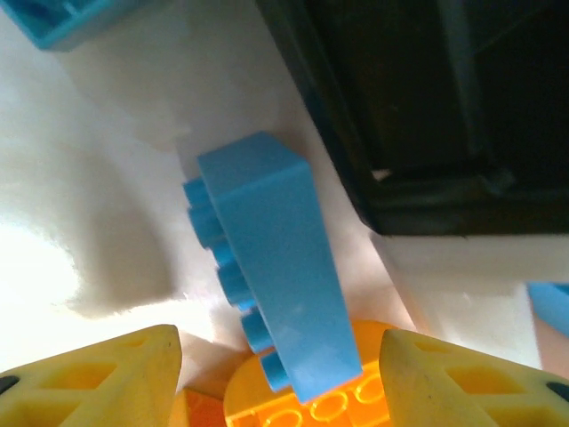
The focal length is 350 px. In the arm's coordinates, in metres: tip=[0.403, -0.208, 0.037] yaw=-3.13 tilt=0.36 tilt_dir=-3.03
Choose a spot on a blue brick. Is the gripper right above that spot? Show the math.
Blue brick: pixel (271, 248)
Spot straight below the gripper: (281, 344)
Offset right in the image ~ -0.007 m
Offset up in the image ~ 0.037 m
Image right, in the arm's axes = (cos(yaw), sin(yaw)) = (cos(-3.13), sin(-3.13)) = (-1.000, -0.012)
Image up, in the arm's axes = (-sin(yaw), cos(yaw)) = (0.012, -1.000)
Move = offset right * image right + offset up * image up = -0.007 * (-1.000, -0.012) + 0.037 * (0.012, -1.000) = (0.007, -0.037) m
New position = tip + move = (0.403, -0.208) + (0.007, -0.037) = (0.410, -0.245) m
Distance to move = sqrt(0.007**2 + (-0.037)**2) = 0.038 m
Lined up (within 0.02 m)? 0.038 >= 0.02, so no
